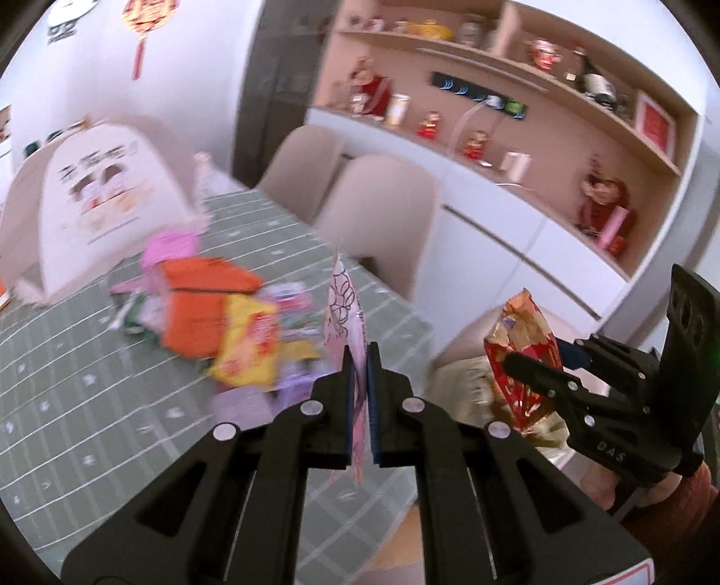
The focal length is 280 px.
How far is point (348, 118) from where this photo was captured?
113.4 cm

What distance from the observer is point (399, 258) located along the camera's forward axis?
1014 millimetres

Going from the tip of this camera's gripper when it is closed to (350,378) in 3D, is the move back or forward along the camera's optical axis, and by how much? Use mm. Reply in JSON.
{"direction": "back", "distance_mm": 37}

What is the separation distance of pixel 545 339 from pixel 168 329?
1.120ft

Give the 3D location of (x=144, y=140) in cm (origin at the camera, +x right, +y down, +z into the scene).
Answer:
(-43.4, -29.8, 37.4)

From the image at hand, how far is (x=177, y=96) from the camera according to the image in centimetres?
123.8

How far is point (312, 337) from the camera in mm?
391

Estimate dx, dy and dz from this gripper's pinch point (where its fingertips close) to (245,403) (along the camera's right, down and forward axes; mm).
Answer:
(-122, 93, 134)

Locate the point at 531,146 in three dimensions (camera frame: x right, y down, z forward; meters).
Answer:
(0.760, -0.611, 0.917)

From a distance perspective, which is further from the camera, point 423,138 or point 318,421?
point 423,138

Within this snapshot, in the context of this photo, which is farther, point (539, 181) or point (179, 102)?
point (179, 102)

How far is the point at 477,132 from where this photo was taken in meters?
1.01

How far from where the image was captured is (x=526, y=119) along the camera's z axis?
878 mm

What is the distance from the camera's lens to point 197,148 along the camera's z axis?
1653 millimetres

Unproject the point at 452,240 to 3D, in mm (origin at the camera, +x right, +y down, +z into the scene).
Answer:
(381, -186, 1059)

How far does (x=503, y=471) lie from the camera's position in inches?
1.87

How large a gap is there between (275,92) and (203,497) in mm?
1879

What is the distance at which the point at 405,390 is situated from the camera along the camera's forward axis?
0.286 ft

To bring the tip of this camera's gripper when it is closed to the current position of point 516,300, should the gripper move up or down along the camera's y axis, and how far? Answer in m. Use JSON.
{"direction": "up", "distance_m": 0.025}

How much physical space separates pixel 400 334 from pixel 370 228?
2.140ft

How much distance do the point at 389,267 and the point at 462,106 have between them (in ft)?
2.82

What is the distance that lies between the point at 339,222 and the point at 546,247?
780 millimetres

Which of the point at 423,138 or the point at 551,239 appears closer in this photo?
the point at 551,239

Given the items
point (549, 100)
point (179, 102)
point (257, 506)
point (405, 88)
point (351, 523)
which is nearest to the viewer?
point (257, 506)

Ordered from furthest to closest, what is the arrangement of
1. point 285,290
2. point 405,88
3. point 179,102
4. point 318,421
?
point 179,102, point 405,88, point 285,290, point 318,421

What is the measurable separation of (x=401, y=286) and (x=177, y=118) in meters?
1.89

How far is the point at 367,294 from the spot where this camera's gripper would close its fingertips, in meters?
0.36
